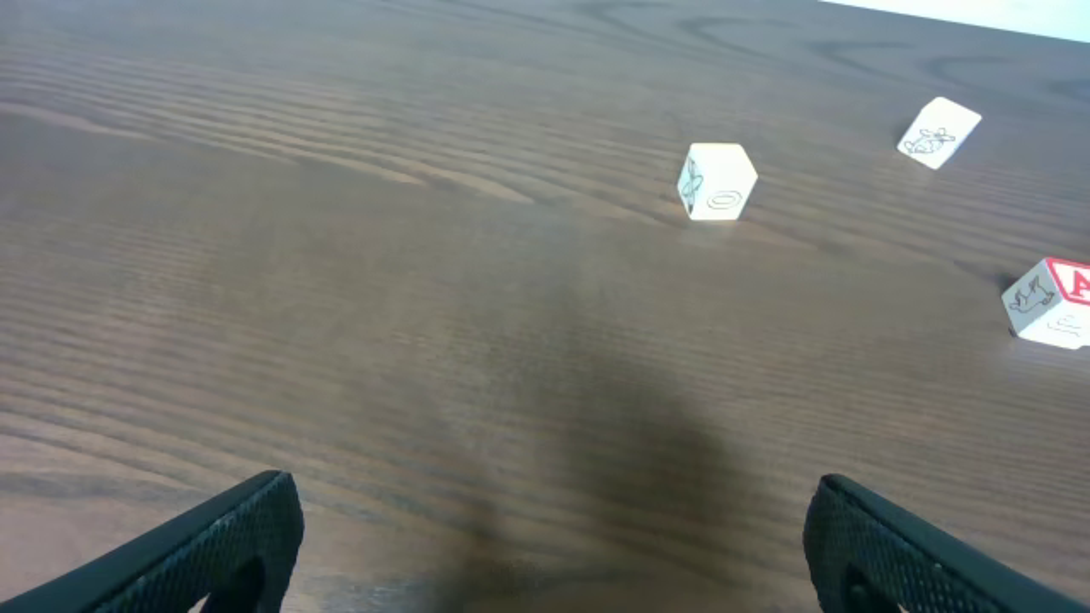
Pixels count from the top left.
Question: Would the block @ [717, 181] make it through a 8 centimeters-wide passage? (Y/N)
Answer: Y

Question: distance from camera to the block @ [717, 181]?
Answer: 29.3 centimeters, roughly.

